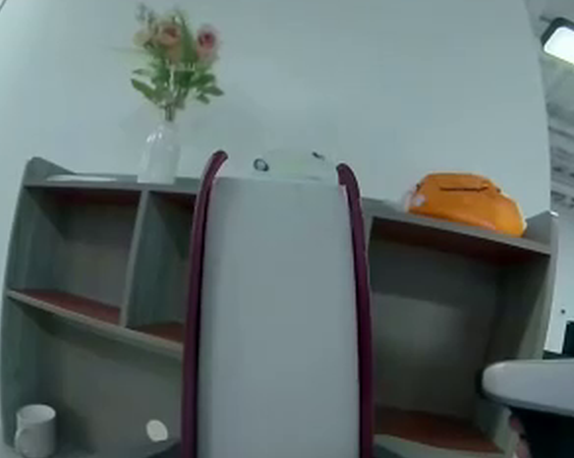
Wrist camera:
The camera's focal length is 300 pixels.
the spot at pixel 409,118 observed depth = 0.515 meters
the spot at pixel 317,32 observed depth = 0.582 meters
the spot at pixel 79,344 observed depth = 0.516 meters
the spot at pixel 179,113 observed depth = 0.576 meters
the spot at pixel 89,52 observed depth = 0.706 meters
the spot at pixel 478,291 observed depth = 0.439 meters
